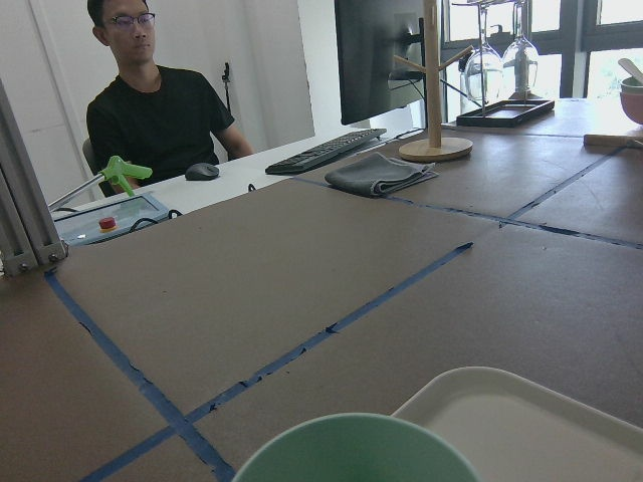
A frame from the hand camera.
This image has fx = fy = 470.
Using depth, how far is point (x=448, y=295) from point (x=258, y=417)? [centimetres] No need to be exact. 19 centimetres
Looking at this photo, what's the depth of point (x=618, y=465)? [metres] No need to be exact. 0.22 metres
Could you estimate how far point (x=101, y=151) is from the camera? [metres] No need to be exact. 1.59 metres
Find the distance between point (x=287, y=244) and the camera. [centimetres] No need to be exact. 54 centimetres
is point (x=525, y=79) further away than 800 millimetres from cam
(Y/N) Y
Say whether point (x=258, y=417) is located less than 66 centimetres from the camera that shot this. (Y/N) Y
